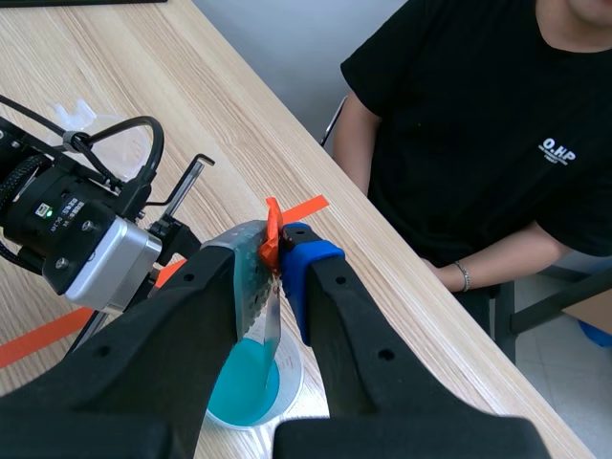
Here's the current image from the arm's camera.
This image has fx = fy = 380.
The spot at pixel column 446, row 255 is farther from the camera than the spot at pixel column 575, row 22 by twenty-four centimetres.
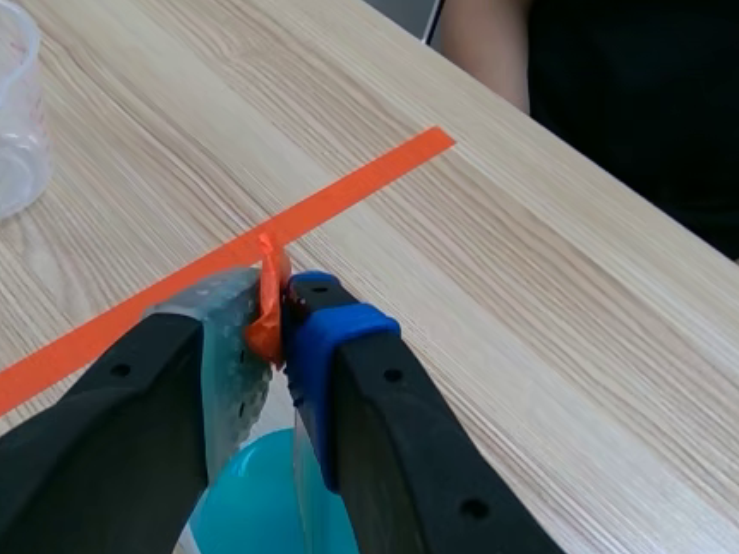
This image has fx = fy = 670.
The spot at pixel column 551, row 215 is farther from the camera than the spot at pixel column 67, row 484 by thirty-four centimetres.
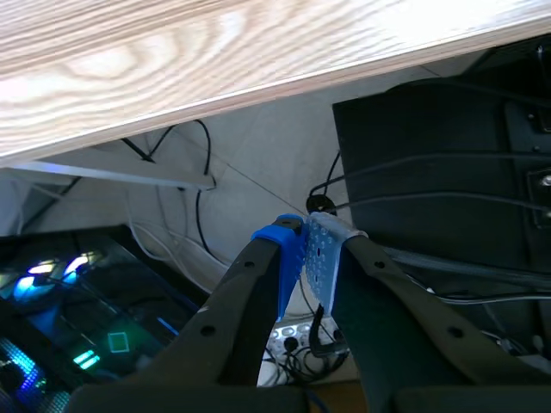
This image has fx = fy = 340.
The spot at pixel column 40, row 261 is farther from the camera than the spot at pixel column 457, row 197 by thirty-four centimetres.
